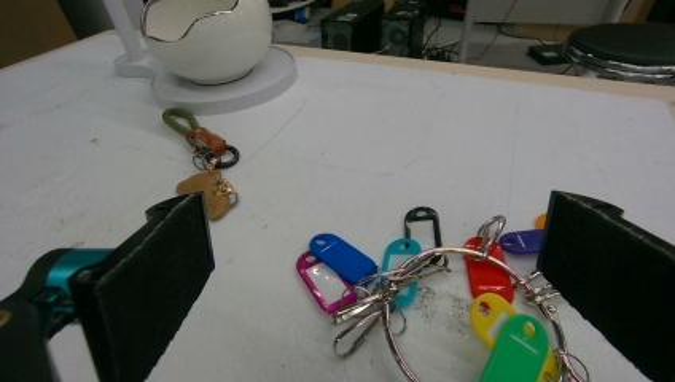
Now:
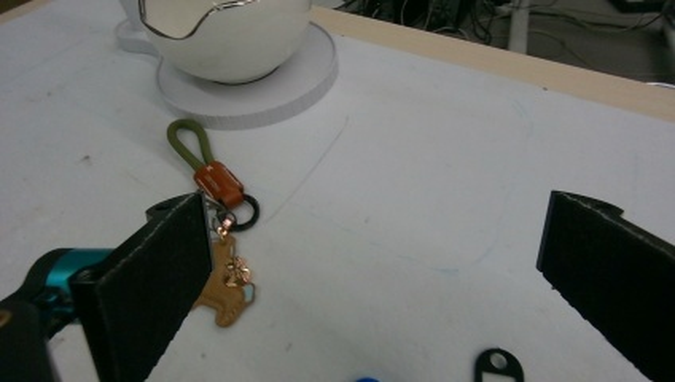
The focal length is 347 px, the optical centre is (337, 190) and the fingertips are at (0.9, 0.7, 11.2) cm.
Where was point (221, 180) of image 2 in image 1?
[208, 136]
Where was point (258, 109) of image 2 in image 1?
[236, 95]
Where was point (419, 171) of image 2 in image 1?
[361, 124]
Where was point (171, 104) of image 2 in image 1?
[164, 99]
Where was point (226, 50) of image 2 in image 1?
[210, 52]
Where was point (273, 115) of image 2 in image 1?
[247, 100]
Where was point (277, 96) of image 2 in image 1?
[250, 87]
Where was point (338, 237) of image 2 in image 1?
[300, 164]
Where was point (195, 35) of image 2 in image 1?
[186, 38]
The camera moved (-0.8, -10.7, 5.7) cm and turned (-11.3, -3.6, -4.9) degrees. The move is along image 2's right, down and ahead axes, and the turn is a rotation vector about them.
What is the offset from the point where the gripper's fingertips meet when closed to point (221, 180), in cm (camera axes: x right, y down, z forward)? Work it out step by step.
In image 1: (208, 136)
Lens distortion: small
Corrected for the turn = (208, 136) rotated by (11.3, 3.6, 4.9) degrees = (234, 54)
Parallax in y = 54 − 180 = -126 px
Pixels from centre = 54 − 190 = -136 px
Depth = (focal length × move down − pixels from centre × move ahead) ÷ parallax = (347 × (-10.7) − (-136) × 5.7) ÷ (-126) = (-3712.9 − (-775.2)) ÷ (-126) = -2937.7 ÷ (-126) = 23.3 cm
Right of the camera = (x − centre x) × depth ÷ focal length = (221 − 337) × 23.3 ÷ 347 = -7.8 cm
Down from the camera = (y − centre y) × depth ÷ focal length = (180 − 190) × 23.3 ÷ 347 = -0.7 cm
Offset = (right, down, depth) − fingertips = (-7.8, -0.7, 23.3) − (0.9, 0.7, 11.2) = (-8.7, -1.4, 12.1) cm
Between the fingers? no
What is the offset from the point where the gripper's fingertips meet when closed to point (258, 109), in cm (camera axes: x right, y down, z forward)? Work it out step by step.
In image 1: (236, 95)
Lens distortion: small
Corrected for the turn = (236, 95) rotated by (11.3, 3.6, 4.9) degrees = (264, 10)
Parallax in y = 10 − 109 = -99 px
Pixels from centre = 10 − 190 = -180 px
Depth = (focal length × move down − pixels from centre × move ahead) ÷ parallax = (347 × (-10.7) − (-180) × 5.7) ÷ (-99) = (-3712.9 − (-1026)) ÷ (-99) = -2686.9 ÷ (-99) = 27.1 cm
Right of the camera = (x − centre x) × depth ÷ focal length = (258 − 337) × 27.1 ÷ 347 = -6.2 cm
Down from the camera = (y − centre y) × depth ÷ focal length = (109 − 190) × 27.1 ÷ 347 = -6.3 cm
Offset = (right, down, depth) − fingertips = (-6.2, -6.3, 27.1) − (0.9, 0.7, 11.2) = (-7.1, -7.0, 15.9) cm
Between the fingers? no
